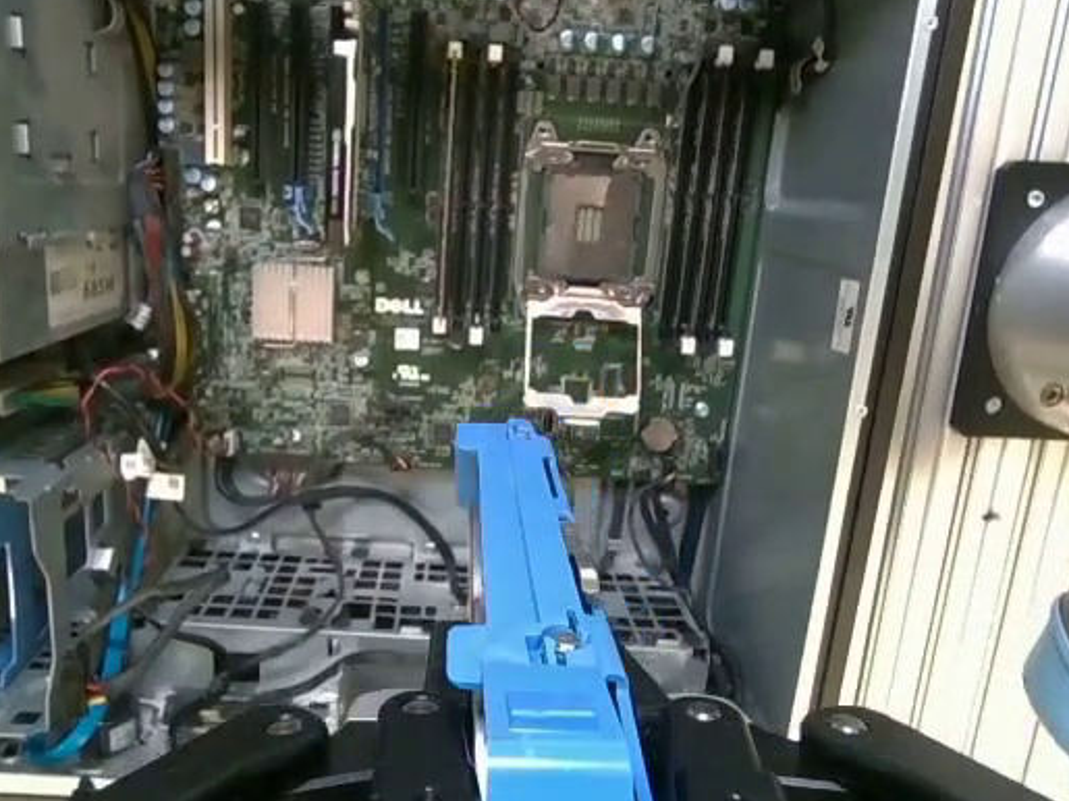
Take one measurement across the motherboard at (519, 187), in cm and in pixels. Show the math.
Actual size ≈ 31.5 cm
Opposite edges: (175, 187), (758, 187)
Apparent size = 758 − 175 = 583 px
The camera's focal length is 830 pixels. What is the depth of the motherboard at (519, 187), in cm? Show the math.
Depth = focal length × actual size / apparent size = 830 × 31.5 / 583 = 44.8 cm
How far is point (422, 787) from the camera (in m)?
0.092
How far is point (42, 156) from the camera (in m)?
0.337
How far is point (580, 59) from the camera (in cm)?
42.6
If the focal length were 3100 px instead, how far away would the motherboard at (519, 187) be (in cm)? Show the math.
Depth = focal length × actual size / apparent size = 3100 × 31.5 / 583 = 167.5 cm
